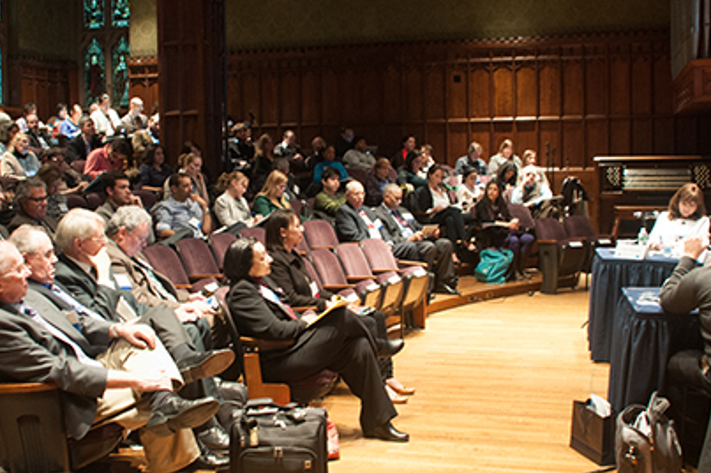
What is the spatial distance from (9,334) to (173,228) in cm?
404

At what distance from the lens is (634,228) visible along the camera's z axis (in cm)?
1200

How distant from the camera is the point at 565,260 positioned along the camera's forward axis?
898cm

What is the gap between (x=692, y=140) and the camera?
13.3 metres

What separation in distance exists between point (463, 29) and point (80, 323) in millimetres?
11582

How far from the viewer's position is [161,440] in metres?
3.08

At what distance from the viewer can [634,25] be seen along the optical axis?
13.4 metres

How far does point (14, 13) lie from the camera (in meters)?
14.9

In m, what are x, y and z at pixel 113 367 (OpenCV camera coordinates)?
(-0.91, 0.49, 3.21)

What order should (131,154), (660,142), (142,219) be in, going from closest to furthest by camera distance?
(142,219)
(131,154)
(660,142)

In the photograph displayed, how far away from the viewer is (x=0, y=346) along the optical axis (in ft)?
9.04

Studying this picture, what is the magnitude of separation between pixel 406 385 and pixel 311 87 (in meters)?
9.92

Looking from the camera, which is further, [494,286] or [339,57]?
[339,57]

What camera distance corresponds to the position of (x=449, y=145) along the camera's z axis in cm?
1405

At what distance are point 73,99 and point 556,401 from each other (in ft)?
43.0

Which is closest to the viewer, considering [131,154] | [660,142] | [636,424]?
[636,424]

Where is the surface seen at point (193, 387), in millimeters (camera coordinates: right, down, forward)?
(-666, 618, 3520)

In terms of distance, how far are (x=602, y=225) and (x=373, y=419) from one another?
8.86 metres

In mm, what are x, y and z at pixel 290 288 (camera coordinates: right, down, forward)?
(-365, 290, 4797)

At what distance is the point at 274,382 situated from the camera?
423 cm

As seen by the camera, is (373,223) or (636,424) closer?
(636,424)

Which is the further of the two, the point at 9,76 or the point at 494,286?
the point at 9,76

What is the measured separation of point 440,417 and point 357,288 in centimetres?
159
